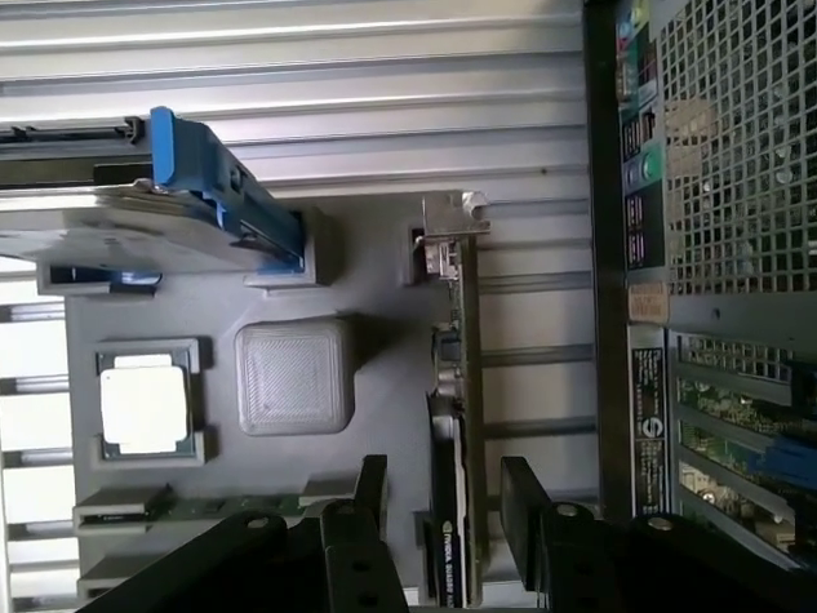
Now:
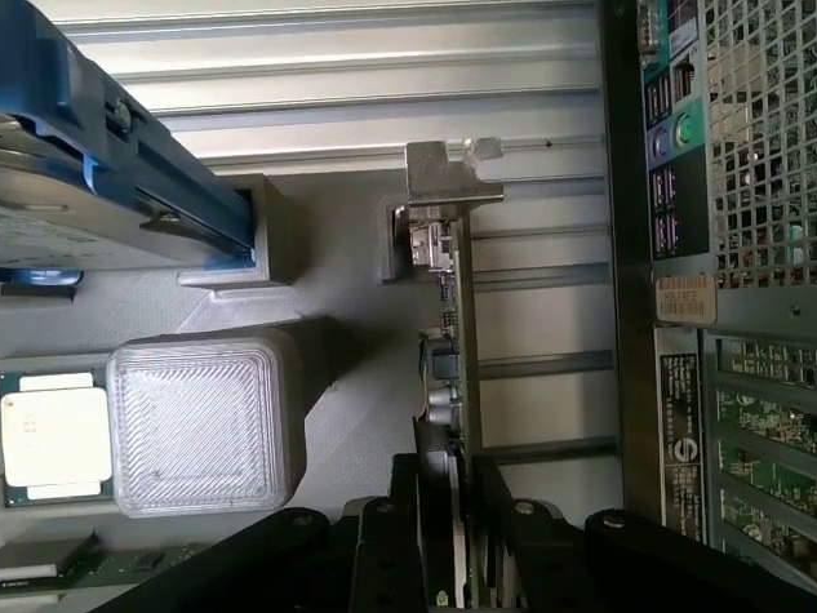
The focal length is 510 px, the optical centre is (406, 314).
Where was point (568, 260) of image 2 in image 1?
[558, 268]
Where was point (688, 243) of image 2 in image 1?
[652, 257]
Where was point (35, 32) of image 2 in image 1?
[207, 139]
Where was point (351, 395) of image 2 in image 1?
[376, 376]
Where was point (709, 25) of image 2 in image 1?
[666, 85]
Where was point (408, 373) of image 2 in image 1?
[423, 359]
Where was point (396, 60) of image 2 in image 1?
[418, 101]
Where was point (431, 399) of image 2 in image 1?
[440, 377]
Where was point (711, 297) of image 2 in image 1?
[665, 301]
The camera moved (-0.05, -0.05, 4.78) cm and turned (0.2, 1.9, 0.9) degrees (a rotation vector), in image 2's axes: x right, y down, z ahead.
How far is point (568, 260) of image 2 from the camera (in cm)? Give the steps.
In image 1: (558, 268)
Lens distortion: small
Corrected for the turn = (558, 268) rotated by (-0.2, -1.9, -0.9) degrees = (539, 268)
Parallax in x = 539 − 568 = -29 px
Pixels from centre = 539 − 406 = 133 px
Depth = (focal length × move right − pixels from centre × move ahead) / parallax = (510 × (-0.05) − 133 × 4.78) / (-29) = (-25.5 − 635.74) / (-29) = -661.24 / (-29) = 22.8 cm
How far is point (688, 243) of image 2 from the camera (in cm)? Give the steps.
In image 1: (652, 257)
Lens distortion: small
Corrected for the turn = (652, 257) rotated by (-0.2, -1.9, -0.9) degrees = (630, 256)
Parallax in x = 630 − 688 = -58 px
Pixels from centre = 630 − 406 = 224 px
Depth = (focal length × move right − pixels from centre × move ahead) / parallax = (510 × (-0.05) − 224 × 4.78) / (-58) = (-25.5 − 1070.72) / (-58) = -1096.22 / (-58) = 18.9 cm
